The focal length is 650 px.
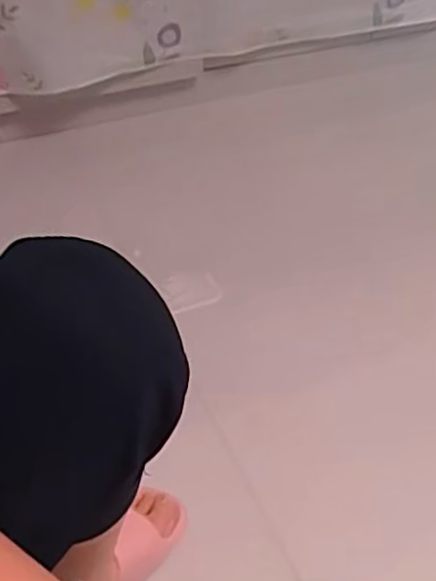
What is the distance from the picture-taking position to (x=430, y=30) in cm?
167.1

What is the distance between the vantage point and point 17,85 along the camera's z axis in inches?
48.27

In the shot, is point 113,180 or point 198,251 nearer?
point 113,180

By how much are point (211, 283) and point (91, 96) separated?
72.9cm

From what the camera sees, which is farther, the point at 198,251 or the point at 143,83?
the point at 198,251

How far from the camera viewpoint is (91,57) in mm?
1231

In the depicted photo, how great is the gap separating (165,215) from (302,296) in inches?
18.93

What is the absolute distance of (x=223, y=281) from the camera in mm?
1920

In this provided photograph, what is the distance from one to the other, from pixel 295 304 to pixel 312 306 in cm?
5.2

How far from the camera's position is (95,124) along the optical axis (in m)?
1.430

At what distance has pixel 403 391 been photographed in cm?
167.0

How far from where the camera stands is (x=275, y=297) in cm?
192.8

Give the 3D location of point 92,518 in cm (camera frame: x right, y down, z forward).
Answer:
(-9.9, 18.1, 50.6)

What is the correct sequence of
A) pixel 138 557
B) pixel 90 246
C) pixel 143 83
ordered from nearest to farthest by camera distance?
1. pixel 90 246
2. pixel 138 557
3. pixel 143 83

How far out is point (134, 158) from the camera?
1.559 meters

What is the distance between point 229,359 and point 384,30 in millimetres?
971

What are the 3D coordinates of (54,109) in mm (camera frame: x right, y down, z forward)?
(-321, -355, 1300)

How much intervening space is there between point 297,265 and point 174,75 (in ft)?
2.320

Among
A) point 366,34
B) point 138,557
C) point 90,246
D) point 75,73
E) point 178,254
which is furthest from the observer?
point 178,254

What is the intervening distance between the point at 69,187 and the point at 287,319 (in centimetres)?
75.8

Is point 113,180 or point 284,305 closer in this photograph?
point 113,180

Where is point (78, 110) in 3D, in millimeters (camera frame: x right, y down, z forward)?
(-284, -365, 1349)

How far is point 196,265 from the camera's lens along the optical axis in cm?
186.8
